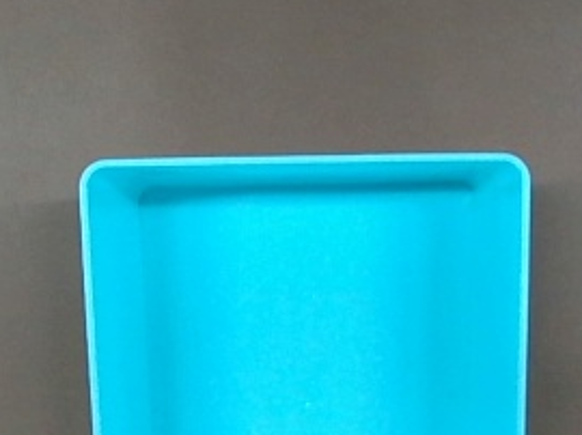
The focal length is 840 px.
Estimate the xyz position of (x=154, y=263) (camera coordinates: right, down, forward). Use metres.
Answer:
(-0.087, 0.031, 0.537)

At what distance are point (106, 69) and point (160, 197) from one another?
0.284ft

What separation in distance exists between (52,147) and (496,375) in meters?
0.312

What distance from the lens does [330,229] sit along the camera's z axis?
53.6cm

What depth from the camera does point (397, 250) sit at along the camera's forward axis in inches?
21.04

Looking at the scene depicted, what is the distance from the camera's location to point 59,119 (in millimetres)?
547

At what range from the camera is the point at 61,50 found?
1.795 feet

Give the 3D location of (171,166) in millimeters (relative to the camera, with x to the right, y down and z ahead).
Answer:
(-63, -25, 449)

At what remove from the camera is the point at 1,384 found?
547 millimetres

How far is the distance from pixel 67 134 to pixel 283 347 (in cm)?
19.4

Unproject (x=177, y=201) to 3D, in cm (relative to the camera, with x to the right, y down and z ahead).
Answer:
(-7.2, -0.9, 53.9)

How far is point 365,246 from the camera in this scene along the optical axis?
53.5 centimetres

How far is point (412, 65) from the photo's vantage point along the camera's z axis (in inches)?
21.25

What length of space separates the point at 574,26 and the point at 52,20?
0.327 metres

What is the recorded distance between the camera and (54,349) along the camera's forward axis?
546 mm

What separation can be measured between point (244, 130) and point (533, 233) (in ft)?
0.643

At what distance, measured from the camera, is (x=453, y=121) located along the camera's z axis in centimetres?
53.8

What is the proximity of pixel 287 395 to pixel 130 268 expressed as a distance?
0.424 ft
